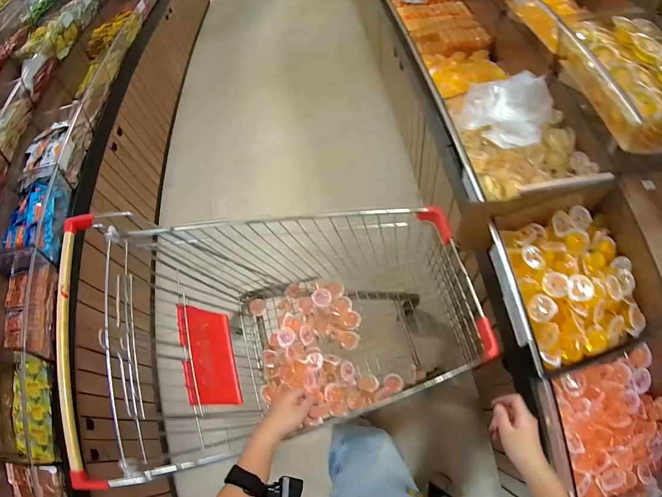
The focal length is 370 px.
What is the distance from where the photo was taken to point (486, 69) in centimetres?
91.6

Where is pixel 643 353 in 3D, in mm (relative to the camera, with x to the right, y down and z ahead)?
(623, 214, 518)

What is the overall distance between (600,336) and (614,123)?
0.414 meters

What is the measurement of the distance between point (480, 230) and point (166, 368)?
54.67 inches

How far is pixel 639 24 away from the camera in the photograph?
1.522 feet

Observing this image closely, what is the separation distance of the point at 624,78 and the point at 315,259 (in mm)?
810

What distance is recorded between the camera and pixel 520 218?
0.685 meters

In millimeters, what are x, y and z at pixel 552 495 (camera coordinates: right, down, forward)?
(253, 301, 306)

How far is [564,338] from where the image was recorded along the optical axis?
0.544 metres

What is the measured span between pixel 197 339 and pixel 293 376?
0.274m

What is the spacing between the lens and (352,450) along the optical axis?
0.811m

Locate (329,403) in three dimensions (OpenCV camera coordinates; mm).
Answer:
(-13, 380, 849)

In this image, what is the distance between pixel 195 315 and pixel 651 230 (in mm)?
975

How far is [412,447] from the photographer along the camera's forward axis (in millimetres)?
1237

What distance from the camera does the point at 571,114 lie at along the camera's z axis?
0.678m

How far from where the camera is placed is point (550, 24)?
0.590 meters

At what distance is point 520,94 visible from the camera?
65.8 centimetres
